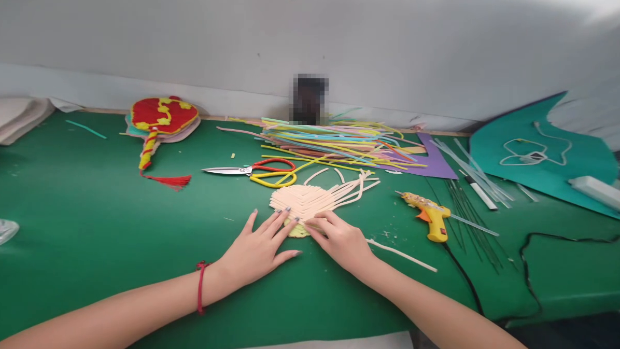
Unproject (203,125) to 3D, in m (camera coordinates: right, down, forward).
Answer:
(-0.299, -0.180, 0.427)

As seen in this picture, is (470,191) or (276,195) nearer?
(276,195)

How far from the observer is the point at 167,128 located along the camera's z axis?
35.3 cm

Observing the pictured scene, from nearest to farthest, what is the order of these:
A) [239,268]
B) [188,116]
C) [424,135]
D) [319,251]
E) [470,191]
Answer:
[239,268] < [319,251] < [188,116] < [470,191] < [424,135]

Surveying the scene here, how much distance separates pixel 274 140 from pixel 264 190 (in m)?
0.17

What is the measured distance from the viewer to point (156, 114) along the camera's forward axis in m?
0.35

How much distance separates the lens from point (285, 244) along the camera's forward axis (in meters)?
0.29

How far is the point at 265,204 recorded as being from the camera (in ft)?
1.06

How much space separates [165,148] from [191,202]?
0.683 feet

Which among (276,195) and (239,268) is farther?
(276,195)

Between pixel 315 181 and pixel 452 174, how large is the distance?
0.40 metres

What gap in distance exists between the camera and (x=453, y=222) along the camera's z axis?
0.40 m

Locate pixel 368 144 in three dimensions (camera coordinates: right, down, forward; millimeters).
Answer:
(149, -104, 443)

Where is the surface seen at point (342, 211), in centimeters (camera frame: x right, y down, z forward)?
(6.8, 10.4, 35.3)

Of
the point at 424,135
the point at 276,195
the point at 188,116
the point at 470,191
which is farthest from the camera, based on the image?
the point at 424,135

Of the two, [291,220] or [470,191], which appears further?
[470,191]

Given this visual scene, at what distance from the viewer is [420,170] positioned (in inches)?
18.99

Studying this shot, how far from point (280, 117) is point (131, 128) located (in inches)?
14.55

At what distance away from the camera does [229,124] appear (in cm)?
44.7

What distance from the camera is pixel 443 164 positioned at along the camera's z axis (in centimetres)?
52.3

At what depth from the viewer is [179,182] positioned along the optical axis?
12.37 inches

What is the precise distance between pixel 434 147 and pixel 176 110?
75.9 cm

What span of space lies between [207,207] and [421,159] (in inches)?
23.13
